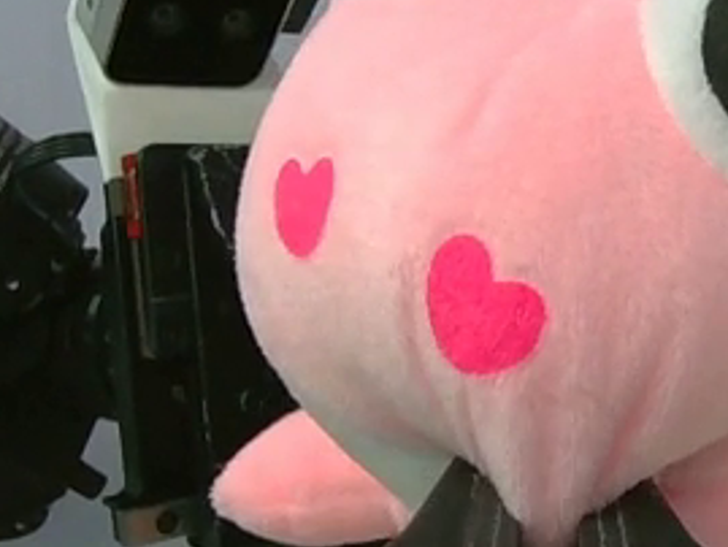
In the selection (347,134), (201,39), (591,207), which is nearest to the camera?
(591,207)

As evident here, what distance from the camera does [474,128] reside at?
0.120 meters

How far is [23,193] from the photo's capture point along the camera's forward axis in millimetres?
314

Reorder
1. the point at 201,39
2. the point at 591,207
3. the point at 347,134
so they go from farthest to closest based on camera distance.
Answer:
the point at 201,39 > the point at 347,134 > the point at 591,207

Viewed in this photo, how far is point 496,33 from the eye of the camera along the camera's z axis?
0.422ft

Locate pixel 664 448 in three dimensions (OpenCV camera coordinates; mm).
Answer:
(33, 19, 112)

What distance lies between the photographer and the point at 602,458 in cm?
11.1

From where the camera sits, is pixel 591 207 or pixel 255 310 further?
pixel 255 310

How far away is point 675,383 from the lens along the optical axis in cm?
10.9

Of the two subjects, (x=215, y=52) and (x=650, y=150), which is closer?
(x=650, y=150)

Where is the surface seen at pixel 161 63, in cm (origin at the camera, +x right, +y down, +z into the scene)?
(-4.8, -5.0, 27.1)

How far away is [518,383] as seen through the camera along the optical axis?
0.361ft

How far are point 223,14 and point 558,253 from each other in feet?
0.591

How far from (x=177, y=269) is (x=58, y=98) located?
0.432 m

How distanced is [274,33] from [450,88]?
0.163 metres

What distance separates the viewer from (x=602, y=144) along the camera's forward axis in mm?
113

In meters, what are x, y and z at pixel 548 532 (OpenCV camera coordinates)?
(0.020, 0.028, 0.111)

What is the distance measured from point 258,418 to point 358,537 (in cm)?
6.8

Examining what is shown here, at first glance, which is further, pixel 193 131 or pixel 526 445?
pixel 193 131

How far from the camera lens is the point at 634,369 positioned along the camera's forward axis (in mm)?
108

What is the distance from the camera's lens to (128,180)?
265 millimetres

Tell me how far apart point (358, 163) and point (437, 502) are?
41 mm

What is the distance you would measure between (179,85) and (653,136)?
184 millimetres
